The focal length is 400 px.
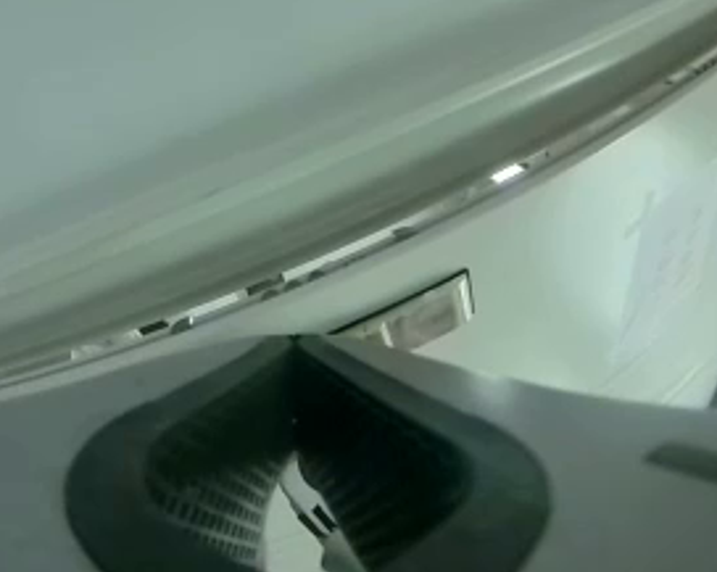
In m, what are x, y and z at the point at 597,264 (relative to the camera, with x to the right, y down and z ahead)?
(0.337, -0.012, 0.553)

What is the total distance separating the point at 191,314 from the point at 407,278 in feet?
0.676

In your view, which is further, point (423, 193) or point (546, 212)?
point (546, 212)

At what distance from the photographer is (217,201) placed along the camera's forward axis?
328 mm

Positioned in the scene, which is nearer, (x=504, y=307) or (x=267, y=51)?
(x=267, y=51)

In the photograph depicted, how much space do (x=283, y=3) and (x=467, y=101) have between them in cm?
19.7

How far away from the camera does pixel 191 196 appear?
0.321 m

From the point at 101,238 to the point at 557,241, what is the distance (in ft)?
1.647

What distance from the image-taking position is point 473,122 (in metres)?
0.365

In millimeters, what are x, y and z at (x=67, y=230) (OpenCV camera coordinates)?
(-265, -34, 308)

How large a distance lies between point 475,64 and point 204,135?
10.52 inches

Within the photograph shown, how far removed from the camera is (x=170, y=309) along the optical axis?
358 mm

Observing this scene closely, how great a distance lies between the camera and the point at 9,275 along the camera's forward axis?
1.015 ft

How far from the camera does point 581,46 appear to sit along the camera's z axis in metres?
0.363

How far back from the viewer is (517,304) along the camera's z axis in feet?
1.702

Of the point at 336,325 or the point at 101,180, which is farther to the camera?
the point at 336,325

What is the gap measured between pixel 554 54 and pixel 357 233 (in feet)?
0.923

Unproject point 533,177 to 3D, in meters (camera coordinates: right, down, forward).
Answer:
(0.186, -0.102, 0.400)

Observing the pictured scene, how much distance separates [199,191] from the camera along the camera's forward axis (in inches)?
12.64

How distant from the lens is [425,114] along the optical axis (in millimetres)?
344

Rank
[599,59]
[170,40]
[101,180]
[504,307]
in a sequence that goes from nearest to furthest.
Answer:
[170,40], [101,180], [599,59], [504,307]

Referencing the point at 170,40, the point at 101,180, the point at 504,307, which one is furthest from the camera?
the point at 504,307

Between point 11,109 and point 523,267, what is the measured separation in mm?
557
